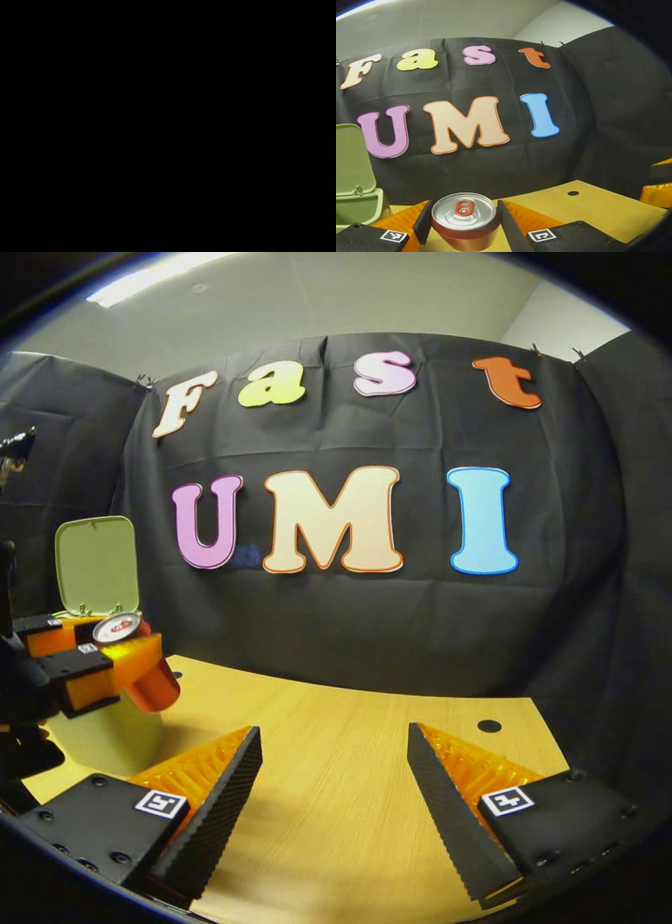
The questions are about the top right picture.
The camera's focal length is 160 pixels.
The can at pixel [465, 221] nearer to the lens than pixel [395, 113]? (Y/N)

Y.

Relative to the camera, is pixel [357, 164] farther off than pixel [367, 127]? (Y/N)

N.

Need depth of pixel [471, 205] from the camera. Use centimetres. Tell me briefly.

The z-distance from the camera to pixel [471, 205] is 11.6 cm.

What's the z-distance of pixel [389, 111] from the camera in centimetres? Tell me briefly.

Relative to the camera, pixel [389, 111] sits at a depth of 52.9 cm.

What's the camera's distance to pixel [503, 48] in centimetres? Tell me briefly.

Pixel [503, 48] sits 78.6 cm from the camera.

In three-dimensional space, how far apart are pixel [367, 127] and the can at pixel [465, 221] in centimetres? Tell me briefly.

Straight-line distance, pixel [367, 127] to the can at pixel [465, 221]: 72.2 cm.

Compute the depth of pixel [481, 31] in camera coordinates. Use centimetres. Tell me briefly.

Pixel [481, 31] appears at a camera distance of 170.3 cm.

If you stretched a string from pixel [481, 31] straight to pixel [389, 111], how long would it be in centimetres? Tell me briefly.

Pixel [481, 31] and pixel [389, 111] are 186.0 cm apart.

